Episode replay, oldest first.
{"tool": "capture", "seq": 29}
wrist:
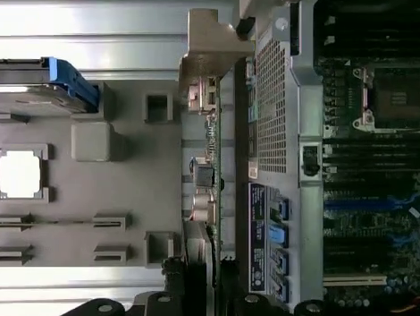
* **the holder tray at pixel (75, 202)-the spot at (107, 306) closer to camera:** The spot at (107, 306)
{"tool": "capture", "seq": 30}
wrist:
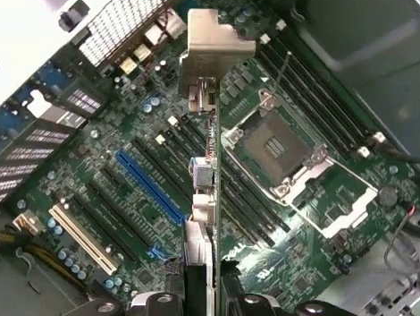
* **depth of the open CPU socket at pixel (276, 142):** 35.1 centimeters
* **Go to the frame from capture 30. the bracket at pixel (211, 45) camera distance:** 11.8 centimeters
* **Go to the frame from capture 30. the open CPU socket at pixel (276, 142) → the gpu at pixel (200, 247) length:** 22.3 centimeters
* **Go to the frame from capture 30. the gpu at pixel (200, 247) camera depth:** 14.6 centimeters
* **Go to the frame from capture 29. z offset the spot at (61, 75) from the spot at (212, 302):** 9.5 centimeters
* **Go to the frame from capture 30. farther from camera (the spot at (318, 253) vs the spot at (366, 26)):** The spot at (318, 253)
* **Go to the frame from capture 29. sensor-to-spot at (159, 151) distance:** 38.8 centimeters
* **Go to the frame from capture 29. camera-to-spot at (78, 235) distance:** 37.4 centimeters
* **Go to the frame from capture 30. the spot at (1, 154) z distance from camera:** 22.6 centimeters
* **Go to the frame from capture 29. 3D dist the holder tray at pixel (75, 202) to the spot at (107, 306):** 30.3 centimeters
